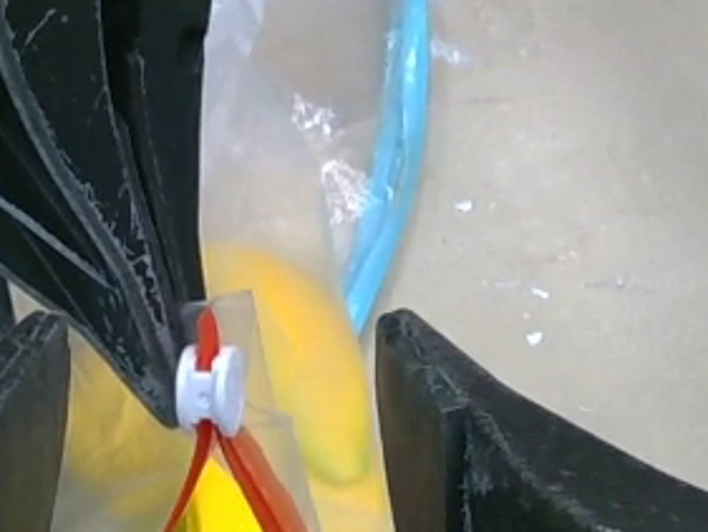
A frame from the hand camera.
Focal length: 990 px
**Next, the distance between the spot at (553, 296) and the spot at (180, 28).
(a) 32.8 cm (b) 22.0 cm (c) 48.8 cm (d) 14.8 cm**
(a)

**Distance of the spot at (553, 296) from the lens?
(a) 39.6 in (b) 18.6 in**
(b)

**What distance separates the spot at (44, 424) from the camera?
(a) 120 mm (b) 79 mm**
(a)

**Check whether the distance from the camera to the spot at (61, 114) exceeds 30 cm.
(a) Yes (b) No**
(b)

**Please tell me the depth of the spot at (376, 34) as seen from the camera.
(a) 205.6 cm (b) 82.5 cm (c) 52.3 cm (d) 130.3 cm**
(c)

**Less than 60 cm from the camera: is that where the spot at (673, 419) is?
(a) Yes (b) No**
(a)

